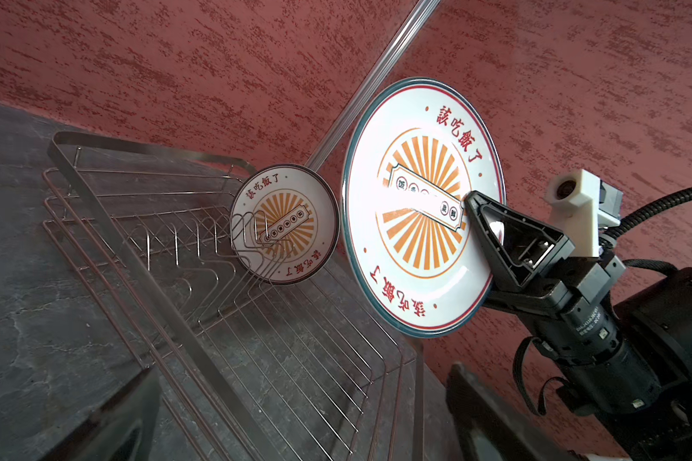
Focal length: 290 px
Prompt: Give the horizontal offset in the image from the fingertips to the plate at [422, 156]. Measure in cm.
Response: That's 9.7 cm to the right.

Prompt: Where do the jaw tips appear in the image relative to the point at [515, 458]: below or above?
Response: In the image, the jaw tips are above the point at [515, 458].

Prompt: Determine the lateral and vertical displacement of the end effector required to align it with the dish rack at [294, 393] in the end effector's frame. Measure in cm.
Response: You'd move 0.9 cm to the left and 25.1 cm down.

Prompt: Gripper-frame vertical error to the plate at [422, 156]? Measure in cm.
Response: The TCP, moving up or down in the tool frame to center on the plate at [422, 156], needs to go 2.5 cm up.

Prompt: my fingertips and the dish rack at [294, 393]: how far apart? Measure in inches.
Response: Distance is 11.8 in.

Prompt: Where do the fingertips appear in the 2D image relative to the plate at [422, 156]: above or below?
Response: The fingertips appear below the plate at [422, 156] in the 2D image.

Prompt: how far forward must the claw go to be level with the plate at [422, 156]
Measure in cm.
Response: 16.2 cm more.

